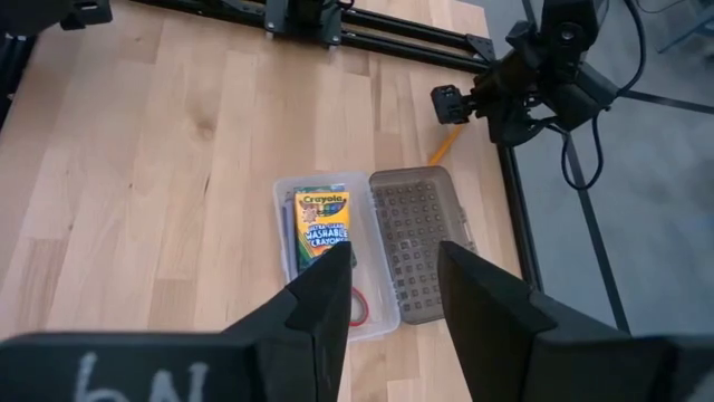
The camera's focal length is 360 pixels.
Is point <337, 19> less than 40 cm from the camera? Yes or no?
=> No.
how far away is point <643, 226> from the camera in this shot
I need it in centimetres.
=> About 200.6 cm.
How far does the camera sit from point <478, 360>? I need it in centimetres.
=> About 7.9 cm.
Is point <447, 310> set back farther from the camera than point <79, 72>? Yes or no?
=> No.
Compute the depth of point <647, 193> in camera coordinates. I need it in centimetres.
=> About 212.3 cm.
